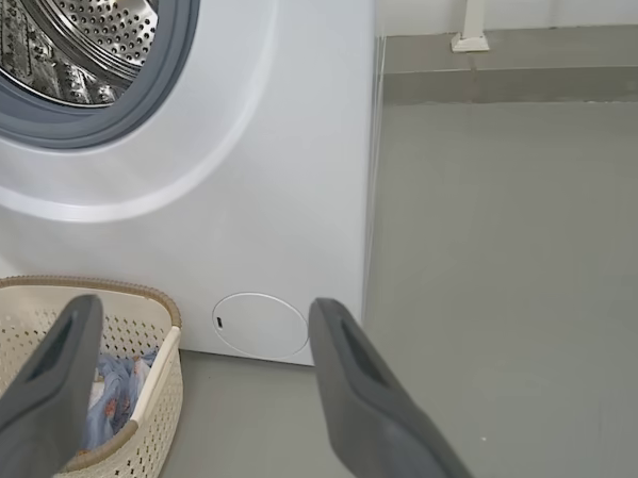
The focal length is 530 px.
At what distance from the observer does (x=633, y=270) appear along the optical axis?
0.750 m

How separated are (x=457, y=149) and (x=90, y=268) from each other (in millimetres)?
697

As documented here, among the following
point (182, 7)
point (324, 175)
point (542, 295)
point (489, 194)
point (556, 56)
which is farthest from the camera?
point (556, 56)

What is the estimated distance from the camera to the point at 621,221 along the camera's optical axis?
32.59 inches

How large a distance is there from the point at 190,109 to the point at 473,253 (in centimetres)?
48.2

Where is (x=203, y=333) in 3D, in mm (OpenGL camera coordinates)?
(-128, -106, -582)

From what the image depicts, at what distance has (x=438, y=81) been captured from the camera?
109.1 cm

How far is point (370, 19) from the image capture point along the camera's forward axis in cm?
35.7

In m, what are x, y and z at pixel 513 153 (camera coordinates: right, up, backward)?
(0.318, 0.146, -0.986)

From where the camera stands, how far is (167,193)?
474 mm

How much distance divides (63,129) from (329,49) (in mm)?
258

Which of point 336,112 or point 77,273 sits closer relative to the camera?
point 336,112

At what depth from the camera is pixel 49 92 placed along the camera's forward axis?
0.518 m

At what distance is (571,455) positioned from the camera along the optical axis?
0.549 metres

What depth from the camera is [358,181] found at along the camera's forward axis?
0.435 metres

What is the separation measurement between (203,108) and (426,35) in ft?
2.908

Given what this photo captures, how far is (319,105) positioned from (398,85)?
736 millimetres

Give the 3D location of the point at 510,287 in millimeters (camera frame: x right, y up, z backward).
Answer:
(228, -59, -725)

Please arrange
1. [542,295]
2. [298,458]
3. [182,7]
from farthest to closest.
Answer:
1. [542,295]
2. [298,458]
3. [182,7]

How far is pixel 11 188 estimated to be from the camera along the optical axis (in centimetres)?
50.4

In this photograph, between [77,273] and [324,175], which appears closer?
[324,175]

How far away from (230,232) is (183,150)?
0.087 m

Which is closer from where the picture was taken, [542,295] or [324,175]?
[324,175]
